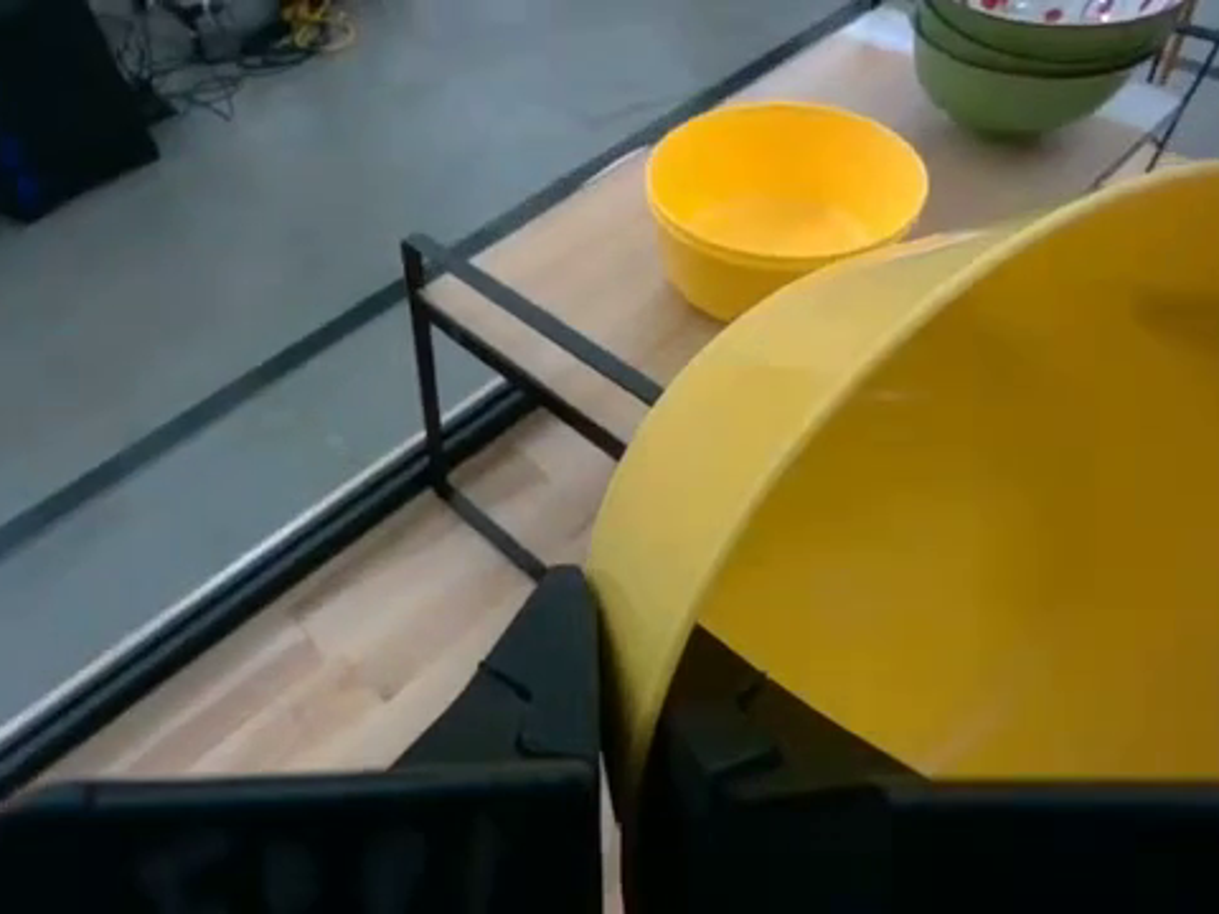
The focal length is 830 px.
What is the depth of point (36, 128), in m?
2.146
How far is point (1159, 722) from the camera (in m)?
0.137
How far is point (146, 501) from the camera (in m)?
1.719
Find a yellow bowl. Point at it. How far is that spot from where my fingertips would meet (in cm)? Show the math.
Where the fingertips would meet: pixel (609, 608), depth ≈ 11.0 cm
Yellow bowl: pixel (788, 181), depth ≈ 40.2 cm
Ahead = object depth - fingertip depth = 40.2 - 11.0 = 29.2 cm
Right of the fingertips ≈ 11.5 cm
Down from the fingertips ≈ -15.8 cm
Total distance = sqrt(ahead^2 + right^2 + down^2) = sqrt(29.2^2 + 11.5^2 + (-15.8)^2) = 35.1 cm
